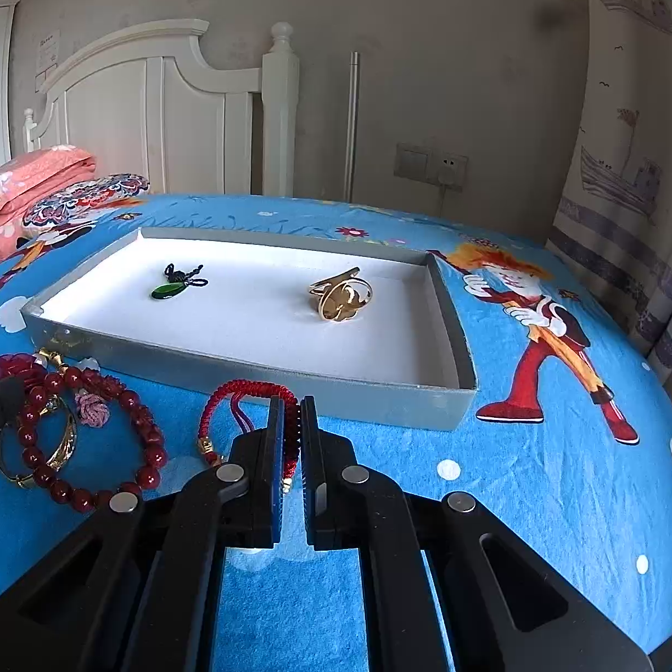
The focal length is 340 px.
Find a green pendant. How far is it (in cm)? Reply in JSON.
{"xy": [167, 290], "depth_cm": 25.8}
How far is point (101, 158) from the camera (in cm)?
104.1
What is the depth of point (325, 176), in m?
0.82
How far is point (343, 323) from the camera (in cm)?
23.6
